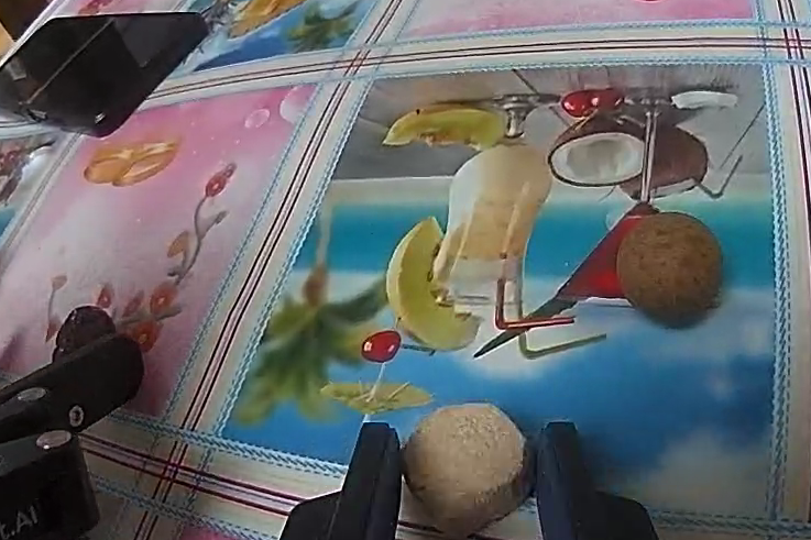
> In standard pixel coordinates, does the round tan fruit at (467,465) have a larger x-coordinate than the brown ball-shaped fruit at (670,251)?
No.
> Does a band rising from the image's bottom edge touch the round tan fruit at (467,465) before it touches the brown ball-shaped fruit at (670,251)?
Yes.
> Is it wrong to say the brown ball-shaped fruit at (670,251) isn't to the right of the round tan fruit at (467,465)?
Yes.
> If this picture were rotated 90 degrees counterclockwise, which of the brown ball-shaped fruit at (670,251) or the round tan fruit at (467,465) would be further left?
The brown ball-shaped fruit.
